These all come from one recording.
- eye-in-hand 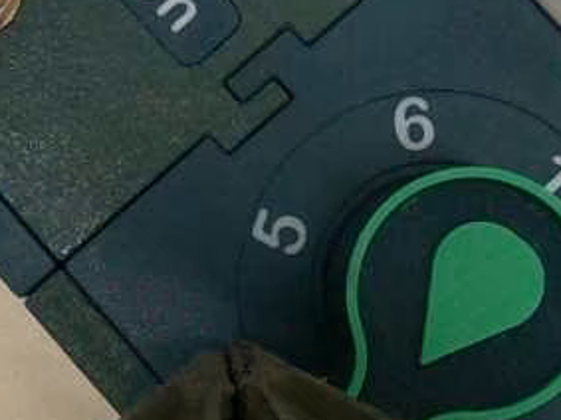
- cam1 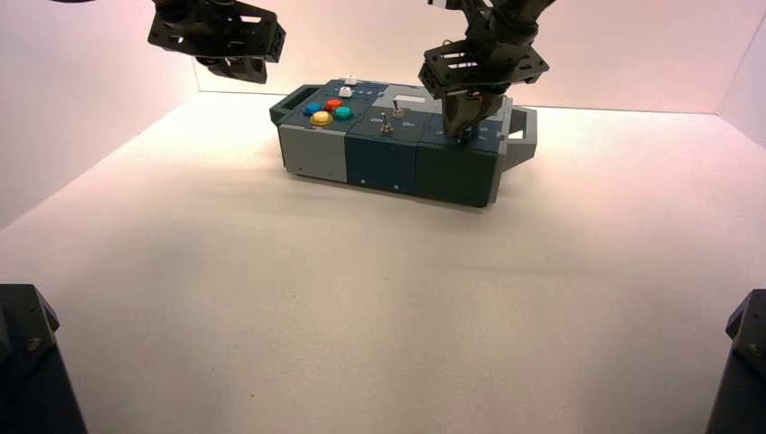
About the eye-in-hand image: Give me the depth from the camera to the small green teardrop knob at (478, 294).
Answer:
5.4 in
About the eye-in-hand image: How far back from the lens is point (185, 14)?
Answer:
6.3 in
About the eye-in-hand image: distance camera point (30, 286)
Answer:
6.1 in
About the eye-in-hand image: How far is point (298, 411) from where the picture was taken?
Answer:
4.2 in
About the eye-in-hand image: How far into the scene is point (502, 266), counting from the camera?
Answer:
5.5 in
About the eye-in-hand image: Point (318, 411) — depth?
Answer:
4.2 in
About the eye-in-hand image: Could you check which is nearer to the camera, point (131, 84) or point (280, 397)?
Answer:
Point (280, 397)
